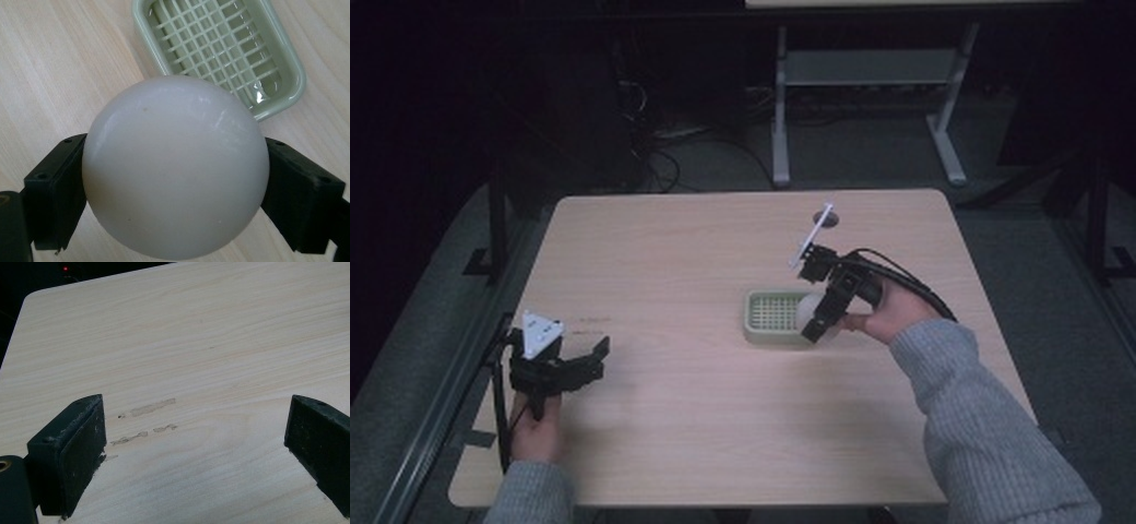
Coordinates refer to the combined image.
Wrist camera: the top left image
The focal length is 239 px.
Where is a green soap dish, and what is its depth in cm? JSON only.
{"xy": [221, 51], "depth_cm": 18.1}
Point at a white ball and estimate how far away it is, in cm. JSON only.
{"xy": [174, 166], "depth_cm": 7.4}
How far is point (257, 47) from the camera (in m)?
0.176
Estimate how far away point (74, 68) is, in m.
0.199
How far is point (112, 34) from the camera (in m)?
0.195
